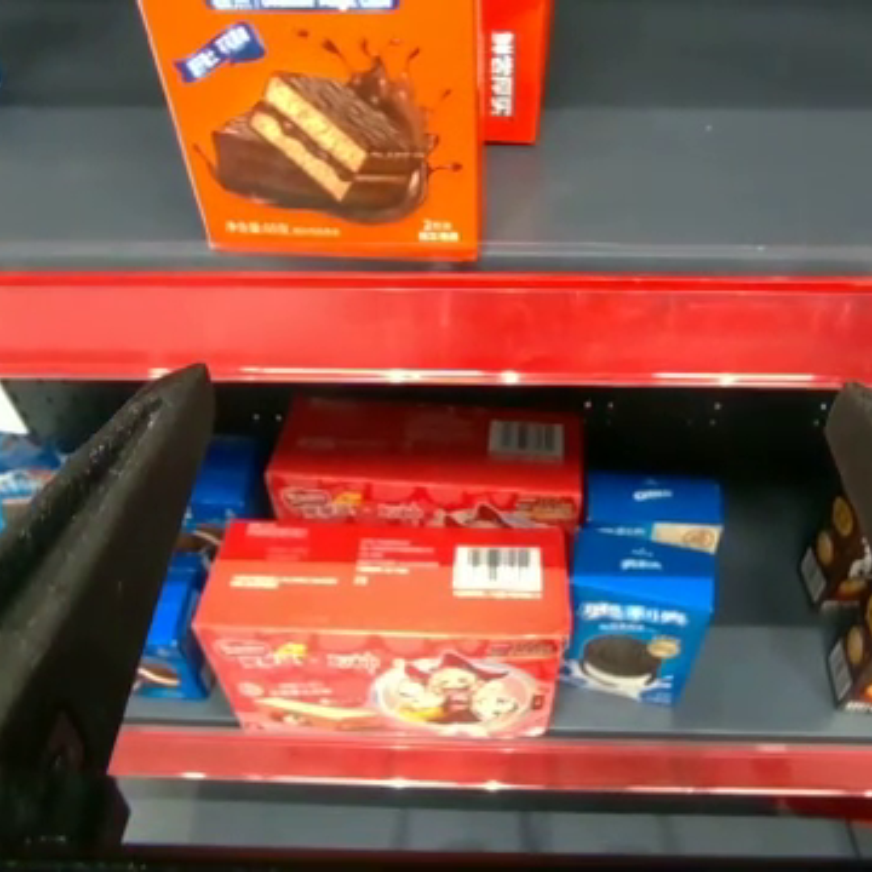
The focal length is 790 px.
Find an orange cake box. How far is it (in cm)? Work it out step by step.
Location: (320, 88)
Endpoints: (178, 130), (480, 130)
Apparent size = 480 - 178 = 302 px
Real size ~ 10.4 cm
Depth = focal length * real size / apparent size = 790 * 10.4 / 302 = 27.2 cm
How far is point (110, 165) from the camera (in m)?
0.348
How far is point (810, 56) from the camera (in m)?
0.425
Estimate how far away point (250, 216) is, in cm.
29.0
